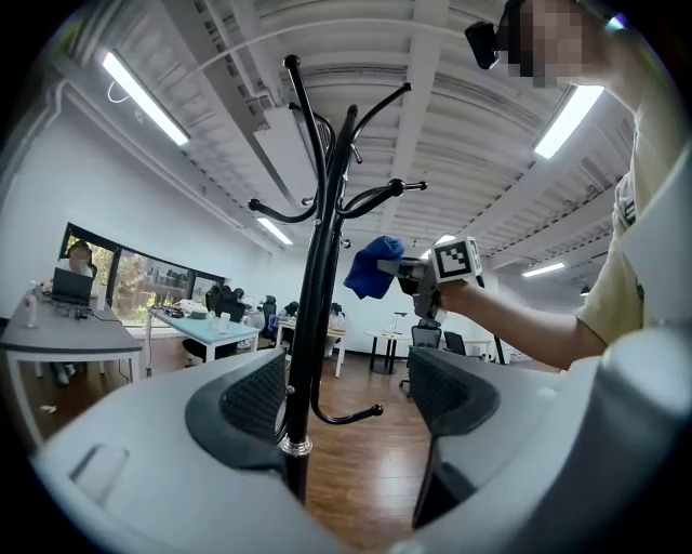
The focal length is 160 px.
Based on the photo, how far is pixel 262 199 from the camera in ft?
9.46

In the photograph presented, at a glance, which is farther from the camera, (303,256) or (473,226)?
(303,256)

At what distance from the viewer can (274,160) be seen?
1.53 m

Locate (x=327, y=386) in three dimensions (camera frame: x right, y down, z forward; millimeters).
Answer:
(-304, 1623, 2028)

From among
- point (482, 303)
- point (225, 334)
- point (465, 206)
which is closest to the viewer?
point (482, 303)

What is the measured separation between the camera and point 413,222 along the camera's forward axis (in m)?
3.01

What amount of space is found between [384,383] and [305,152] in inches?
131.67

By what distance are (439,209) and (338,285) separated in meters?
2.71

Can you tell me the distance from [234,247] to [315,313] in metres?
4.39

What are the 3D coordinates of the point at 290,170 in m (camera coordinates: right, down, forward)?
(-0.690, -1.212, 1.695)

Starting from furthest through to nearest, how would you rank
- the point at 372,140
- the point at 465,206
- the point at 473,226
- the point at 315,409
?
the point at 473,226 → the point at 465,206 → the point at 372,140 → the point at 315,409

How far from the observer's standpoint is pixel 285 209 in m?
2.69

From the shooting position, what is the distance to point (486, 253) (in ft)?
12.13

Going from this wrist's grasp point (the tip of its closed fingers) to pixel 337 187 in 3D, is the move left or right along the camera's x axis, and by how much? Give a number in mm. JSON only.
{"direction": "left", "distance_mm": 26}

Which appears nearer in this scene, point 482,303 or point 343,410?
point 482,303

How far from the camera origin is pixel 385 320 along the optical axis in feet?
12.22

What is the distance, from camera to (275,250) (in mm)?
4272

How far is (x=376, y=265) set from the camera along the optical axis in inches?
13.42

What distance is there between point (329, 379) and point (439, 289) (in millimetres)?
2624

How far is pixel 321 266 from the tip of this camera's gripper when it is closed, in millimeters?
142

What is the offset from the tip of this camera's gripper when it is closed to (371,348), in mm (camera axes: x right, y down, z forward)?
(528, 1745, 3497)

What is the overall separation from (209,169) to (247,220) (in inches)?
53.75

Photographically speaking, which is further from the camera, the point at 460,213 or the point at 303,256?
the point at 303,256

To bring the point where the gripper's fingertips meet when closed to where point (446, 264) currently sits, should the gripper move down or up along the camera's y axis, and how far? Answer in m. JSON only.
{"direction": "up", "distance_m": 0.066}

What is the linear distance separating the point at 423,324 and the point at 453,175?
2.29m

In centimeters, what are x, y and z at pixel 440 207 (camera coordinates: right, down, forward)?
(151.8, -107.8, 238.7)

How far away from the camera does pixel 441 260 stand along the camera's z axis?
0.806ft
